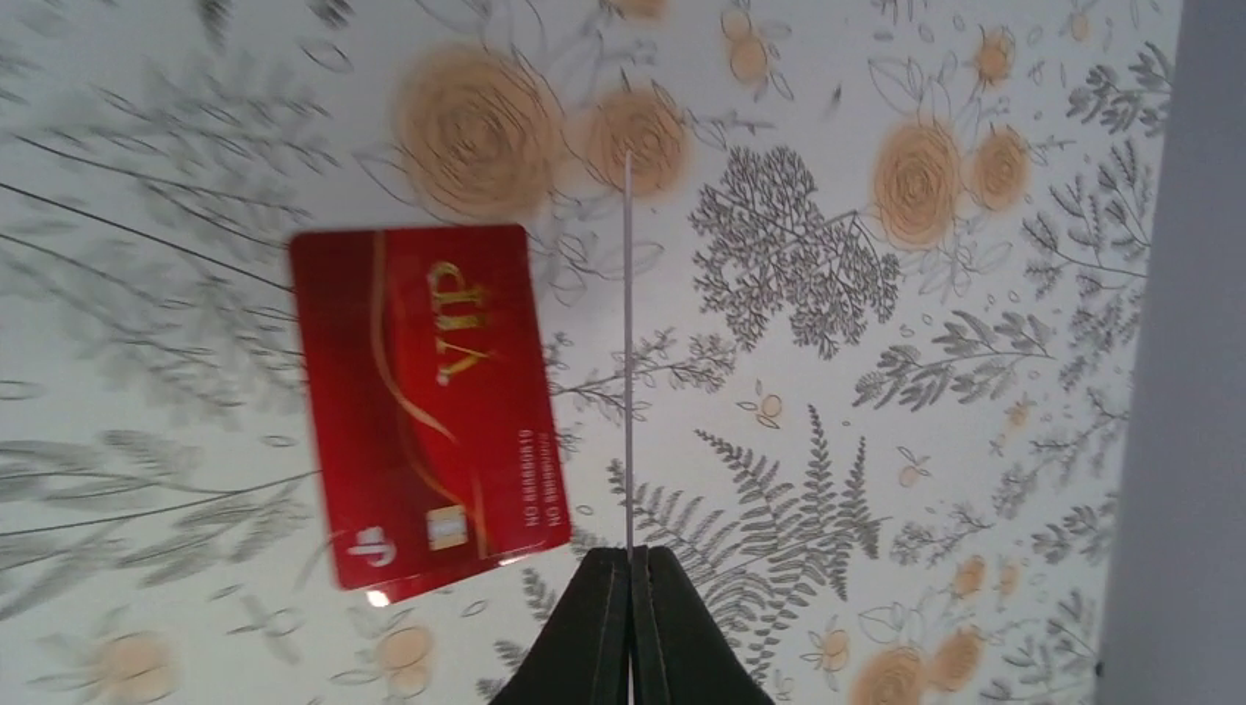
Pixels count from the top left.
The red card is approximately 6 centimeters in width.
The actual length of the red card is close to 9 centimeters.
